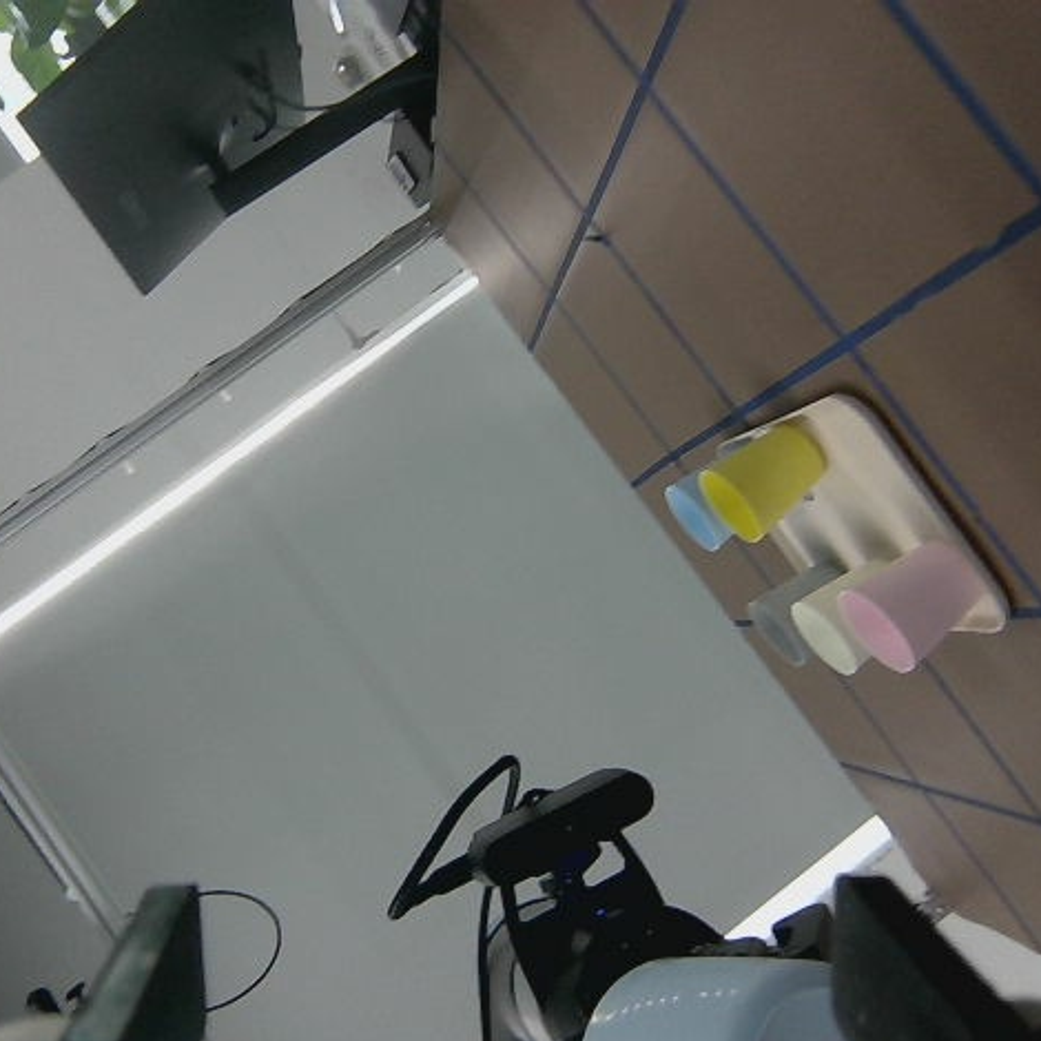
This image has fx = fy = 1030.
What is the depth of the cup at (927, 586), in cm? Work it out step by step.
True span ≈ 10.4 cm
Edge pixels: (862, 644), (965, 553)
Span in pixels = √((965 - 862)² + (644 - 553)²) = 137 px
Depth = focal length × true span / span in pixels = 1030 × 10.4 / 137 = 78.2 cm
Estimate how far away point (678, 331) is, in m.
0.973
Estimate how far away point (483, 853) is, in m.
0.449
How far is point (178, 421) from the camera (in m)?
1.422
